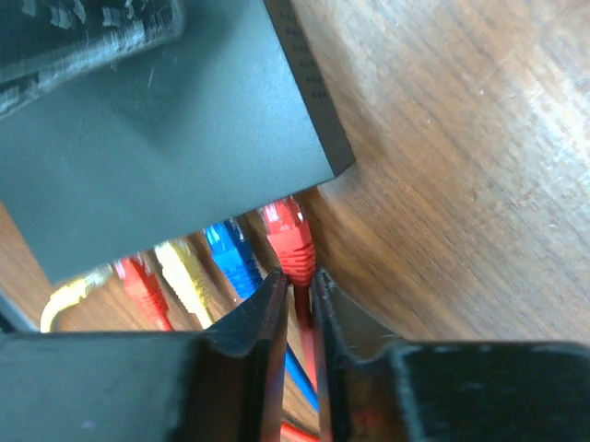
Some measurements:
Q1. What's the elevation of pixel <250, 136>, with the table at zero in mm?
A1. About 28 mm

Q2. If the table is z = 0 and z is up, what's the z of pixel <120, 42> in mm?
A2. About 50 mm

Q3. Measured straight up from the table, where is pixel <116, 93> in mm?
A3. About 28 mm

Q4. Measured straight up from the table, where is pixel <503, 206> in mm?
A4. About 0 mm

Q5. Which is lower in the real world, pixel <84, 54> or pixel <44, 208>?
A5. Pixel <44, 208>

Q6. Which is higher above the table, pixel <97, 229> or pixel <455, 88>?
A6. Pixel <97, 229>

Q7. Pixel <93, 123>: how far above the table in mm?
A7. About 28 mm

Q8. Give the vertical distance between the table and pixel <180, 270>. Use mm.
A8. About 18 mm

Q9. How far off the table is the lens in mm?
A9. About 126 mm

